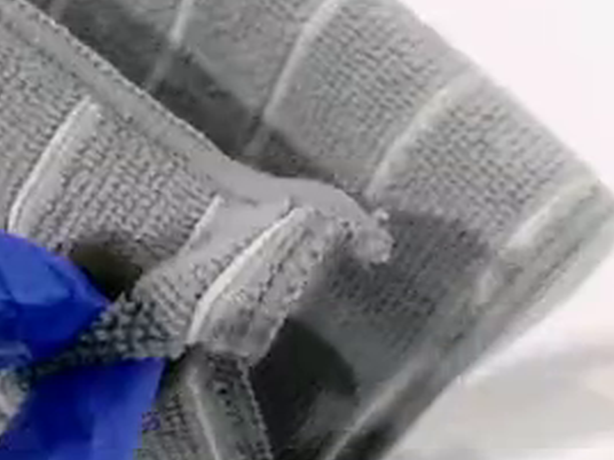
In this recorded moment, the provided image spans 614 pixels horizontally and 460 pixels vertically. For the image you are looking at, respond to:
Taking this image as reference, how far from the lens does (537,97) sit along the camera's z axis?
0.18 metres

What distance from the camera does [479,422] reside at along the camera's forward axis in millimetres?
193

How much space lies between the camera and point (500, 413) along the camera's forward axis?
0.19 meters

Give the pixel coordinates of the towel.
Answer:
(170, 21)

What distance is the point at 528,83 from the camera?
184 millimetres
